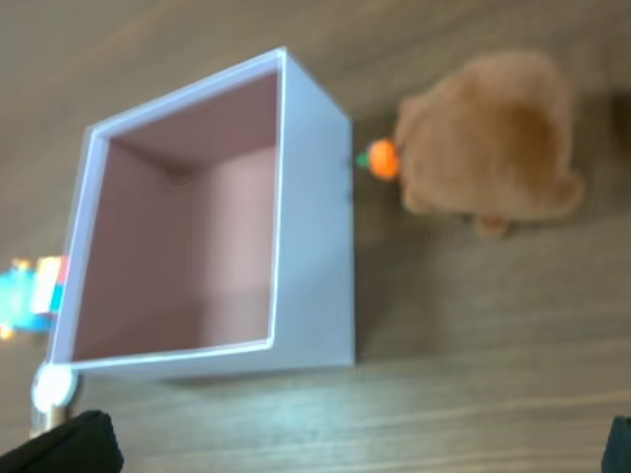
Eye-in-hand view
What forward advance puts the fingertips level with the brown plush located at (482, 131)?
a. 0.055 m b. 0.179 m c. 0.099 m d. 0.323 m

b

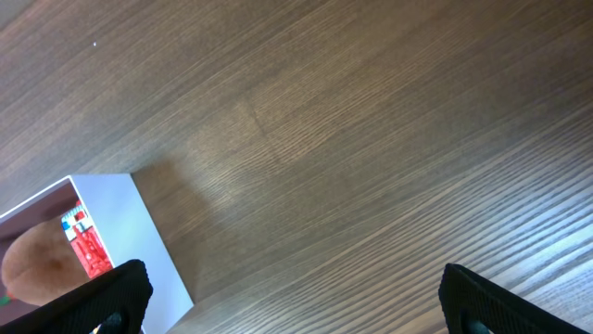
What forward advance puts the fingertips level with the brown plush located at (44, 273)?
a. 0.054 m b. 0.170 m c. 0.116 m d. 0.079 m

b

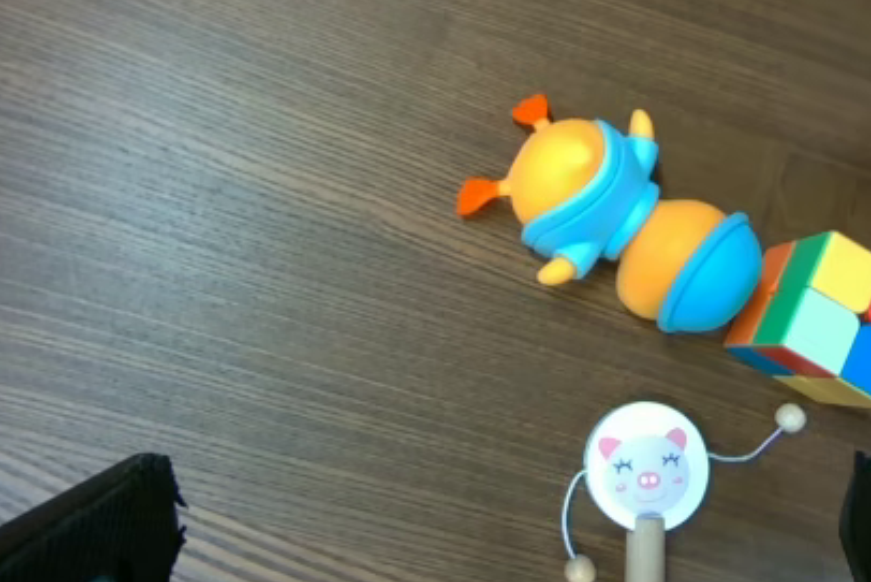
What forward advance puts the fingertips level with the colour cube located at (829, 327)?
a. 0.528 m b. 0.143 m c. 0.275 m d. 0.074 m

b

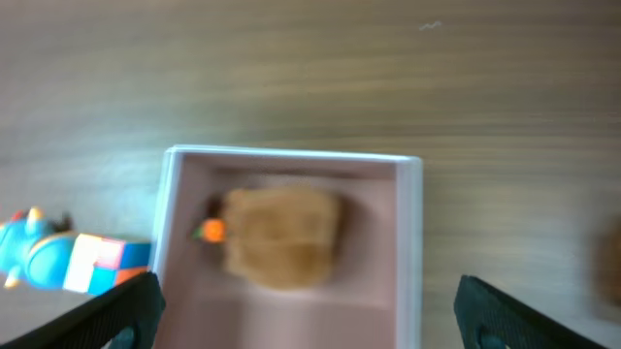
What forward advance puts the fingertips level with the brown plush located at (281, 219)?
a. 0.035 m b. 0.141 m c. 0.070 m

b

